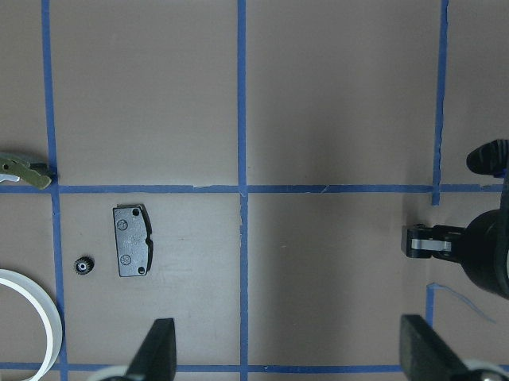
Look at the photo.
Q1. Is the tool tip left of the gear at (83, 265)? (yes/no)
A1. No

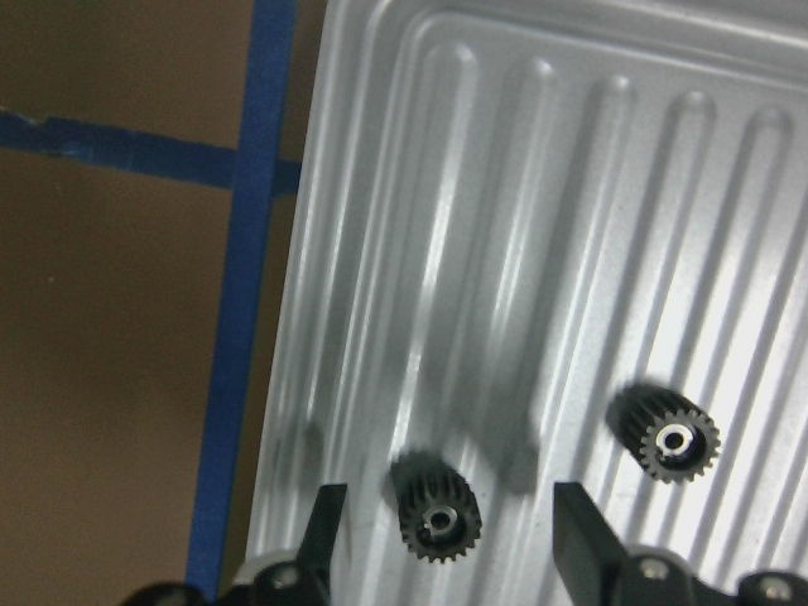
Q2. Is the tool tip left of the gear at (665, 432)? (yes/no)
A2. Yes

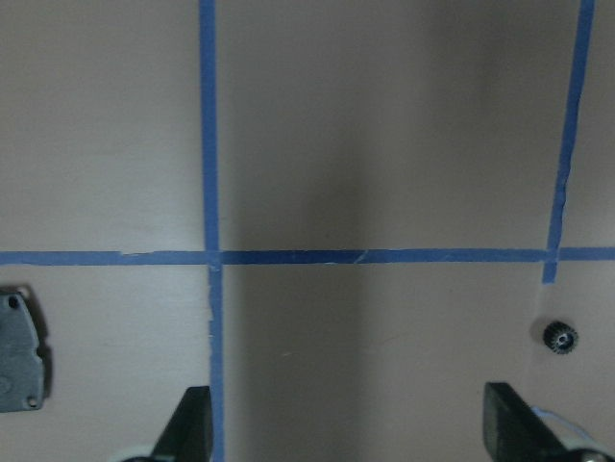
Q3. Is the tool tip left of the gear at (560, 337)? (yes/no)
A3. Yes

